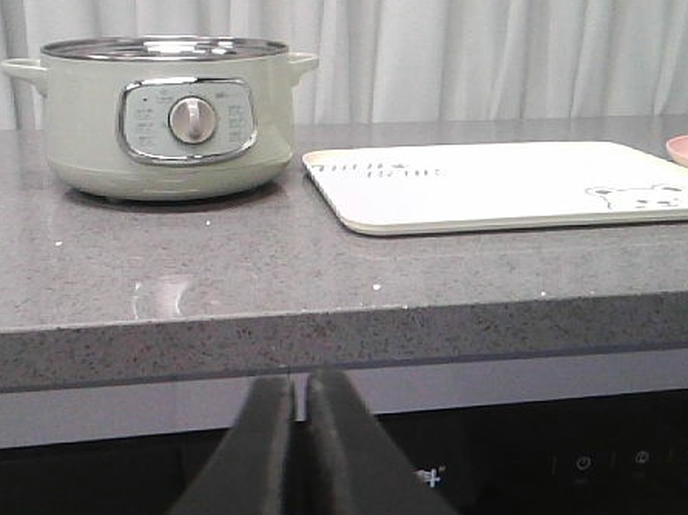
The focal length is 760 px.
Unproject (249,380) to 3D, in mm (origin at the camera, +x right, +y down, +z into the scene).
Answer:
(-63, 81, 507)

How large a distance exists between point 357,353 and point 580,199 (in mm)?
322

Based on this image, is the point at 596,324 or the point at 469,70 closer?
the point at 596,324

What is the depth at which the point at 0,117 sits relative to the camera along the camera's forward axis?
1.012m

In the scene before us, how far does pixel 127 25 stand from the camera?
1.009 metres

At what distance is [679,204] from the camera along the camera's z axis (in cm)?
71.2

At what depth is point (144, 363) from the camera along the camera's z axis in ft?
1.563

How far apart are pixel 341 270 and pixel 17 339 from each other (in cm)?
22.3

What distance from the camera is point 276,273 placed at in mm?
546

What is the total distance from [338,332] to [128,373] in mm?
136

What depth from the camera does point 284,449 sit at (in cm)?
9.3

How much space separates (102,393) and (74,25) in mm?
675

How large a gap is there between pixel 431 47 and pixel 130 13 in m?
0.420

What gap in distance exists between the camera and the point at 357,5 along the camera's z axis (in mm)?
1063

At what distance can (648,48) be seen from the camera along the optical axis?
3.864ft

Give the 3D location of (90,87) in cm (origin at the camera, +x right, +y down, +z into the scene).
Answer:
(-21.6, -14.5, 63.4)

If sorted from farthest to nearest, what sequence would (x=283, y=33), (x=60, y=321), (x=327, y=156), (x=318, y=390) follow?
(x=283, y=33) > (x=327, y=156) > (x=60, y=321) > (x=318, y=390)

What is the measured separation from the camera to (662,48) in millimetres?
1175

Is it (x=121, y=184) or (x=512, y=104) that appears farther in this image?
(x=512, y=104)

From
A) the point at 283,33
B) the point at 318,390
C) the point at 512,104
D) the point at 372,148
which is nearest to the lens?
the point at 318,390

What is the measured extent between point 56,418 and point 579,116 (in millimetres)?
935

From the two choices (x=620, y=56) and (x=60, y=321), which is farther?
(x=620, y=56)

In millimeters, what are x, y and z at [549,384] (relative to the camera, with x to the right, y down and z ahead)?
(145, 90, 558)
